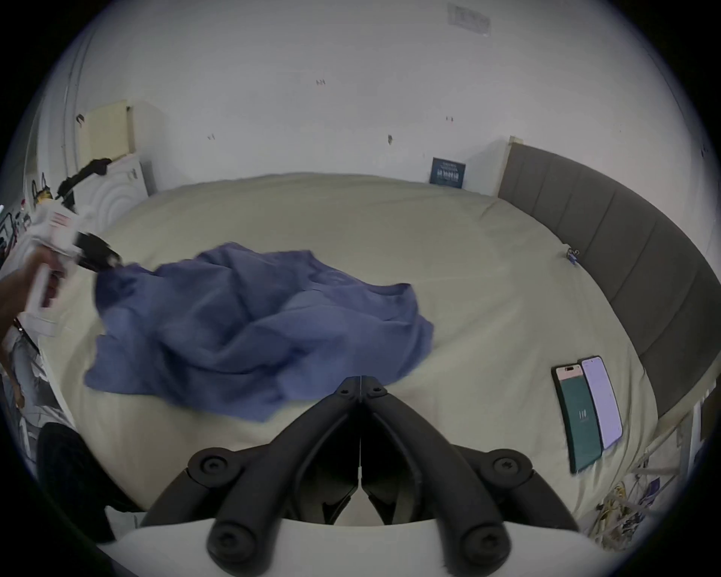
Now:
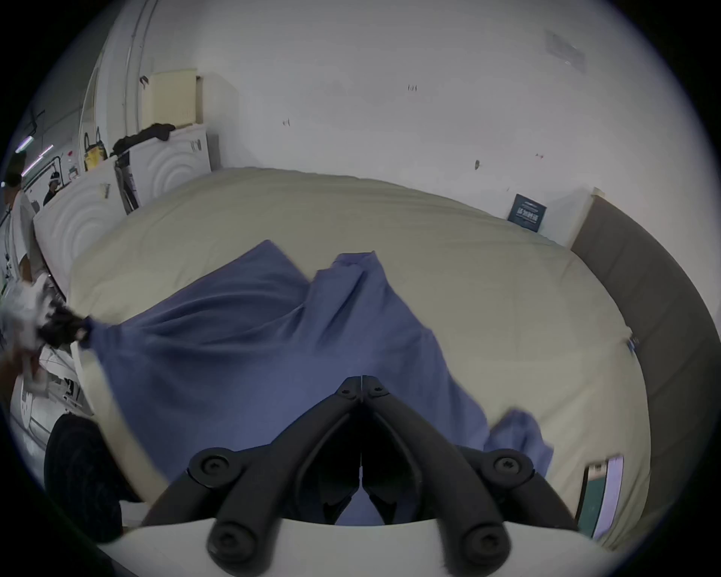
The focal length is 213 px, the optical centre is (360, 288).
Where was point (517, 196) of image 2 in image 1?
[434, 160]
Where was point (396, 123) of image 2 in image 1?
[309, 116]
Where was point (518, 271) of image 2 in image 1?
[430, 215]
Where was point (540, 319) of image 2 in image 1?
[454, 246]
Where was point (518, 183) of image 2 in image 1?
[433, 148]
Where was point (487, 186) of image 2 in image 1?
[403, 157]
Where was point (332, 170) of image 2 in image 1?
[258, 172]
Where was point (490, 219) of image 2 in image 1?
[407, 183]
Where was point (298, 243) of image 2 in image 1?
[223, 231]
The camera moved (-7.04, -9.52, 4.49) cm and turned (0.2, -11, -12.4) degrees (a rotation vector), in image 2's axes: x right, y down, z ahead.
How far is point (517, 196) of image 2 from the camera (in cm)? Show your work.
Match in image 1: (434, 160)
Lens distortion: too large to triangulate
Estimated depth ≈ 73.7 cm
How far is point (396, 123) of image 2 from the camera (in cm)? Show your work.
Match in image 1: (309, 116)
Lens distortion: too large to triangulate
Estimated depth ≈ 74.1 cm
